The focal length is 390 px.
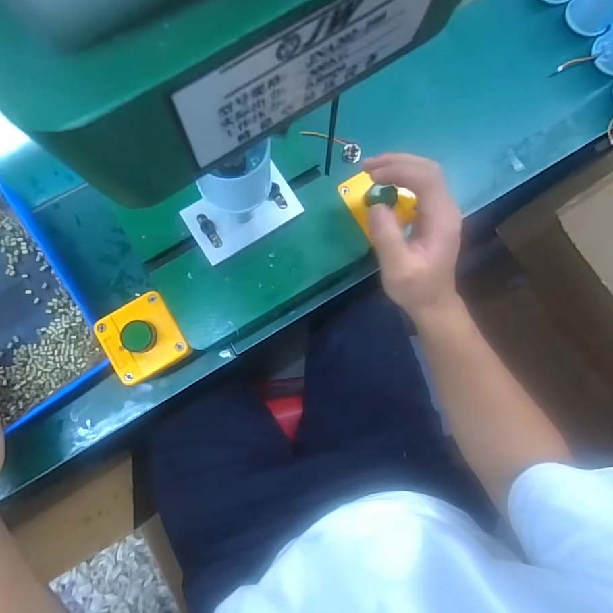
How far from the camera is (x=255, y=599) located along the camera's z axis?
1.312ft

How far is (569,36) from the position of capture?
1.675 feet

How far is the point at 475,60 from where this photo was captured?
19.46 inches

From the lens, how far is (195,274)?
0.35 meters

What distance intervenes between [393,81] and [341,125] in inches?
3.47

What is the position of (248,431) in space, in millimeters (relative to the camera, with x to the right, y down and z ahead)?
(-91, 190, 599)

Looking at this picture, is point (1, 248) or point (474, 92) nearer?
point (1, 248)

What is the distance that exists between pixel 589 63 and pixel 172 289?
580 mm

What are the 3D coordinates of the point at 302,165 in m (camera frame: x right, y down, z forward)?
(-0.005, -0.136, 0.374)

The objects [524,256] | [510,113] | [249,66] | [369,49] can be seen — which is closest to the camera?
[249,66]

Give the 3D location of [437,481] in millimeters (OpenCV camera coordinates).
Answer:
(161, 215, 495)

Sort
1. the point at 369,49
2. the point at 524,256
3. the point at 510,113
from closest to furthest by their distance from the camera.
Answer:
1. the point at 369,49
2. the point at 510,113
3. the point at 524,256

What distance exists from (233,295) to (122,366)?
0.382 feet

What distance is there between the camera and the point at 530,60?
500mm

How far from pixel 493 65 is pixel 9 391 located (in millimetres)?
663

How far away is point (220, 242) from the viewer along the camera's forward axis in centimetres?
35.0

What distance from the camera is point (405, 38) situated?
0.12 m

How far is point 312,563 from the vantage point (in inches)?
15.72

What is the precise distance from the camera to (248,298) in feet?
1.16

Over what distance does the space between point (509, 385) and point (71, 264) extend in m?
0.46

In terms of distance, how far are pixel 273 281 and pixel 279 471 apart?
349mm

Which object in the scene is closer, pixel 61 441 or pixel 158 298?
pixel 158 298

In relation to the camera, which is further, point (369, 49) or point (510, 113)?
point (510, 113)
